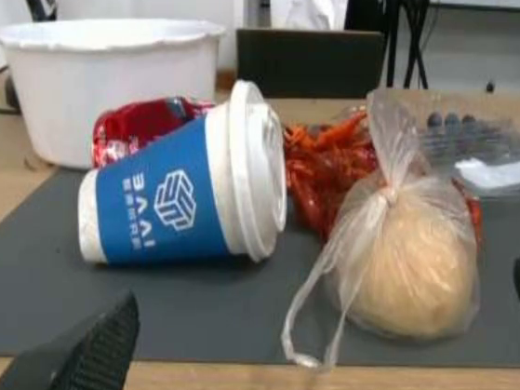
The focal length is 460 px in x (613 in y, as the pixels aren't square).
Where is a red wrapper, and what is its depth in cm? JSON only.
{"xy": [128, 127], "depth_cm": 35.3}
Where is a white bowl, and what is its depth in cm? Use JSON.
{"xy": [76, 70], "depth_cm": 38.4}
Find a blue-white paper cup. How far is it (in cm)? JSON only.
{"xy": [200, 195], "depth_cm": 27.2}
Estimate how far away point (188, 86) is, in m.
0.439
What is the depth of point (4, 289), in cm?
27.8
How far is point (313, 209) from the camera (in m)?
0.345
